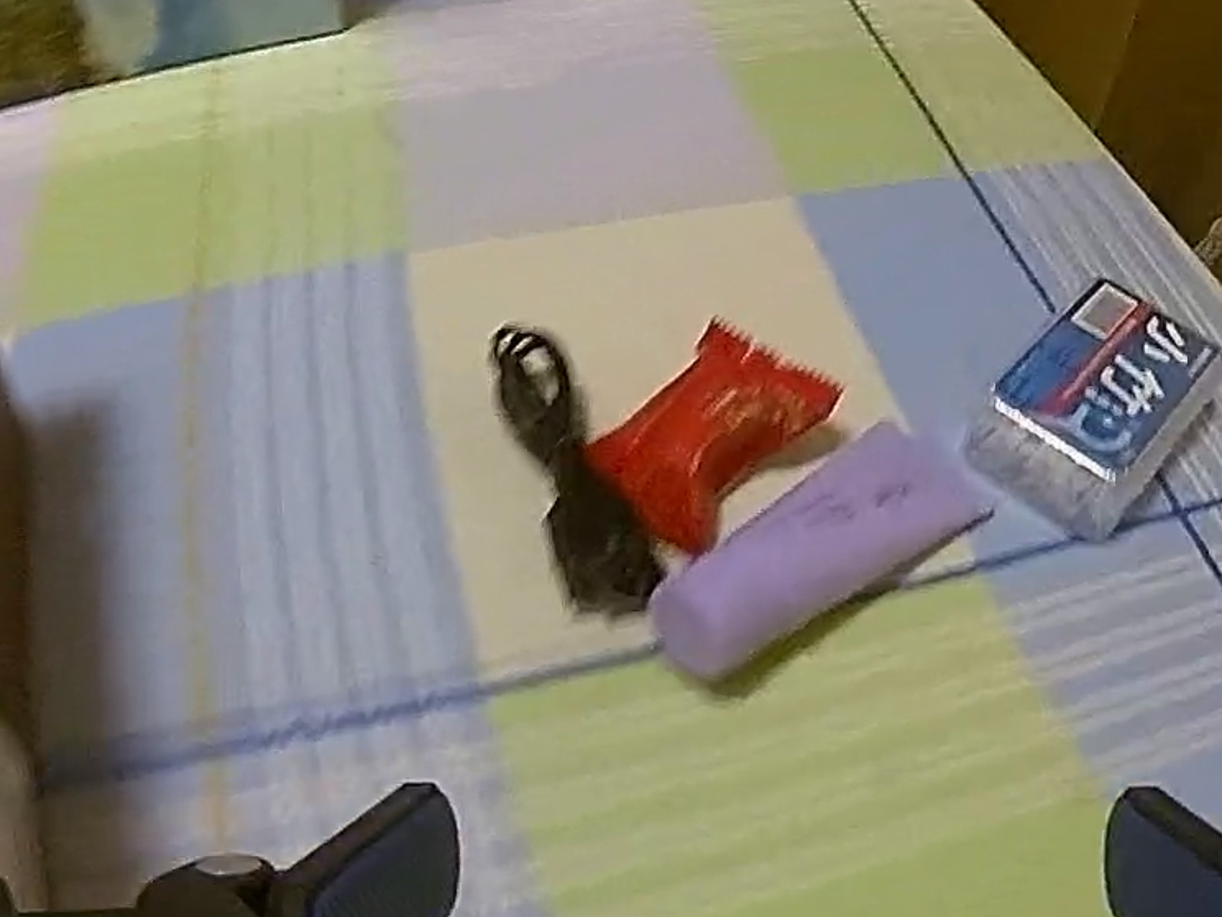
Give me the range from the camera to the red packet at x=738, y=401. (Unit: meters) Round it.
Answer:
0.35m.
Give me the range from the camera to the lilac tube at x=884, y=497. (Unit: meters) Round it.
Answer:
0.35m.
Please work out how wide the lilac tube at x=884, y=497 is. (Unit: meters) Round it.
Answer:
0.03m.
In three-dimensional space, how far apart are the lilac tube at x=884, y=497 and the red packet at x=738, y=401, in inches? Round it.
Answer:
2in.
